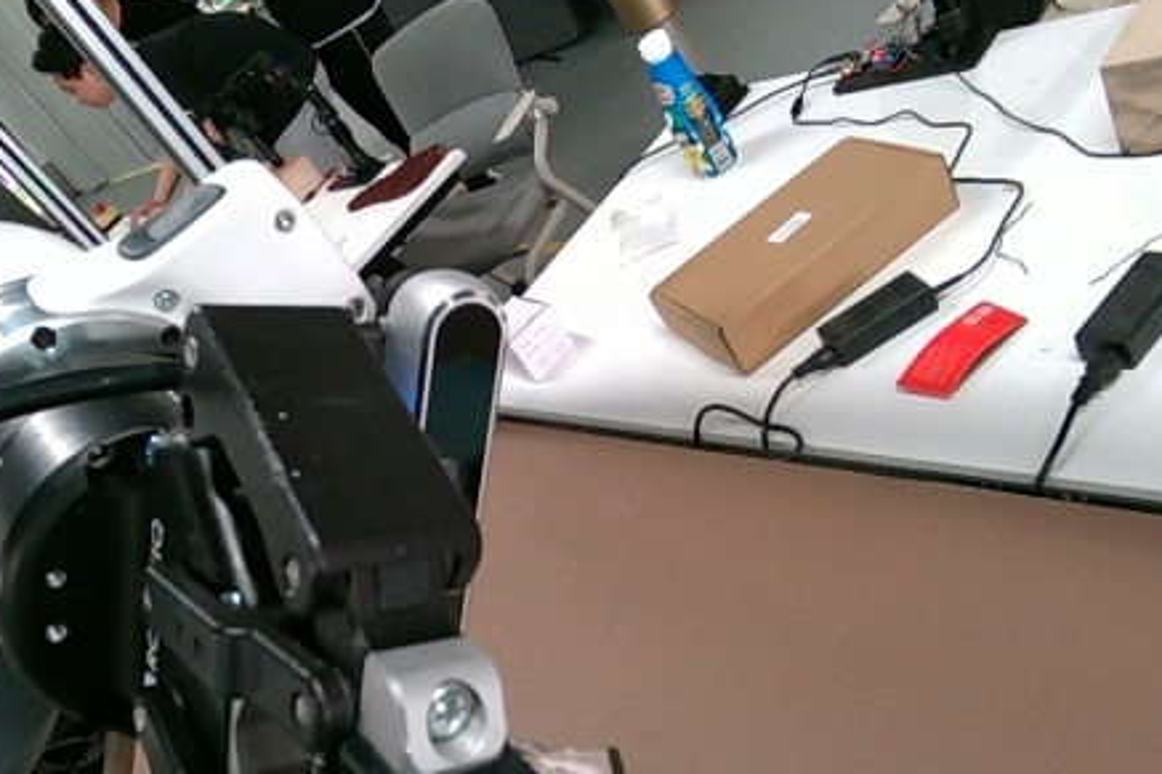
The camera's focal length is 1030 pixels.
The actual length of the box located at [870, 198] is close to 30.7 cm.
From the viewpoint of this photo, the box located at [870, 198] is 106.0 cm away.
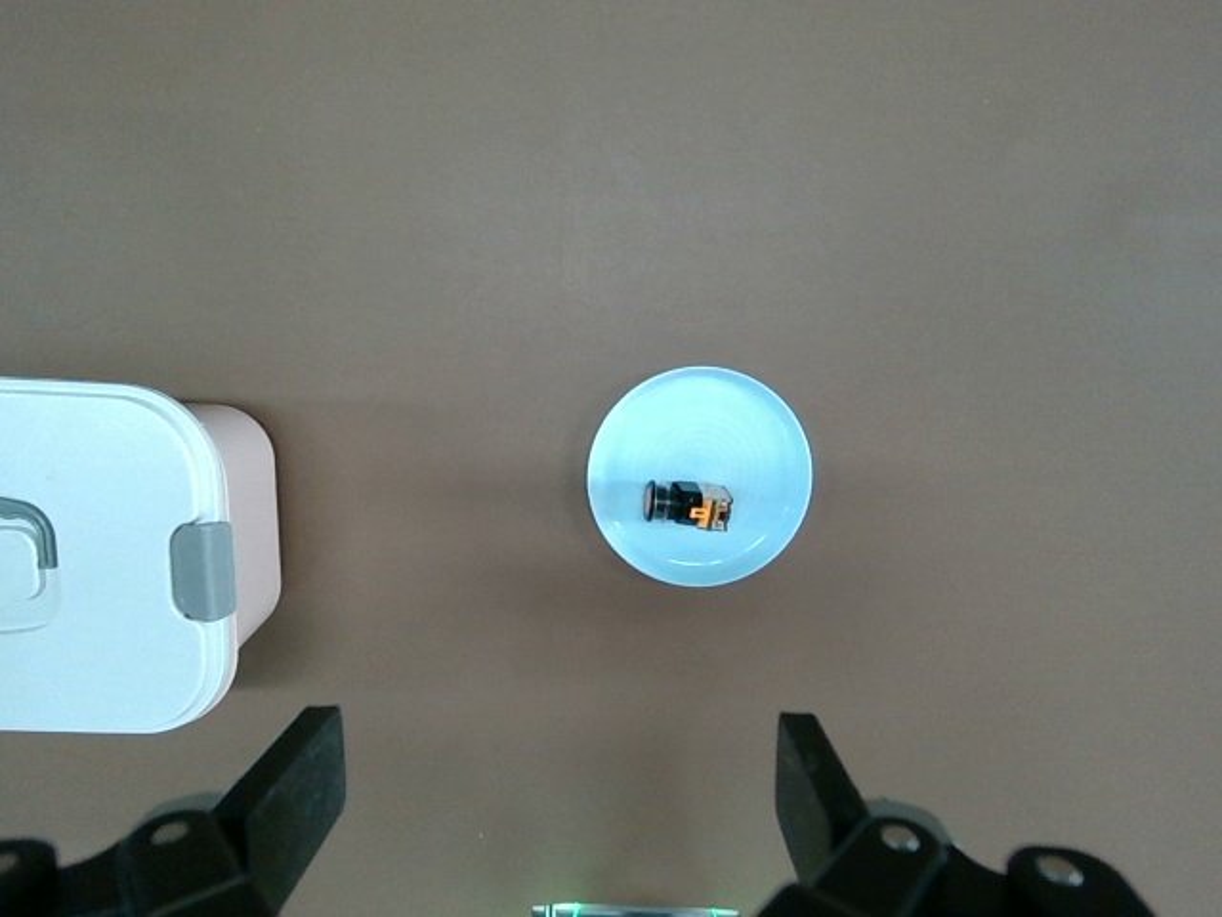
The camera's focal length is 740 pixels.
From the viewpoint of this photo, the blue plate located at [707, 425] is 61.9 cm away.
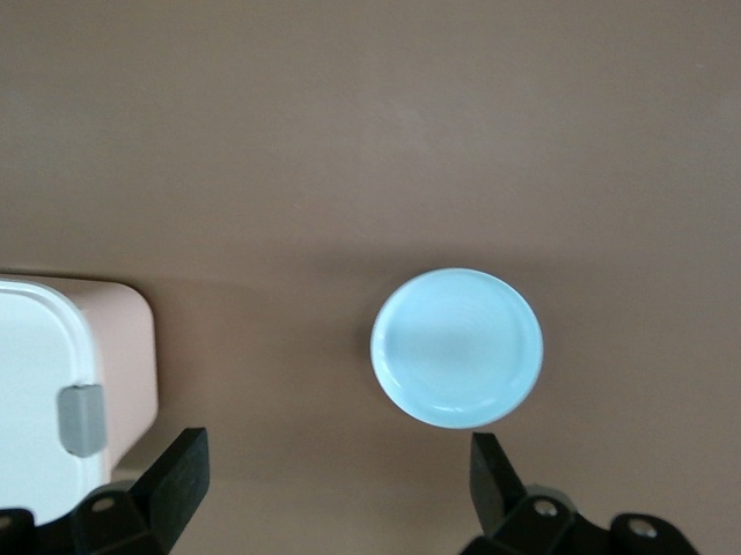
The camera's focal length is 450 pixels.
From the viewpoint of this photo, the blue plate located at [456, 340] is 50.7 cm away.
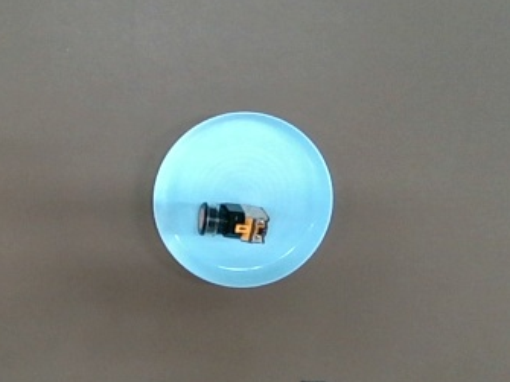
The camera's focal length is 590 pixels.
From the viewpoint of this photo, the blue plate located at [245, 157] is 61.8 cm away.
